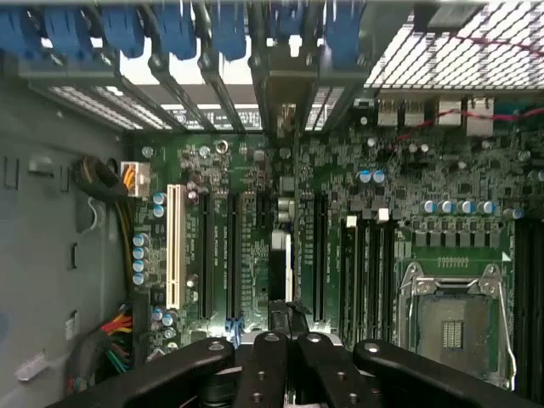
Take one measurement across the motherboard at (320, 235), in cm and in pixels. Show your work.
True size ~ 27.4 cm
Edges: (134, 223), (515, 248)
Size in the image = sqrt((515 - 134)**2 + (248 - 223)**2) = 382 px
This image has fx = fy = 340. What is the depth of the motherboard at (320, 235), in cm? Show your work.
Depth = focal length * true size / size in the image = 340 * 27.4 / 382 = 24.4 cm
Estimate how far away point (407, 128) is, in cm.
23.5
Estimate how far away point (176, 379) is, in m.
0.09
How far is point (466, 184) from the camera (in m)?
0.24
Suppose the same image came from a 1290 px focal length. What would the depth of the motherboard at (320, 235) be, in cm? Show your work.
Depth = focal length * true size / size in the image = 1290 * 27.4 / 382 = 92.5 cm
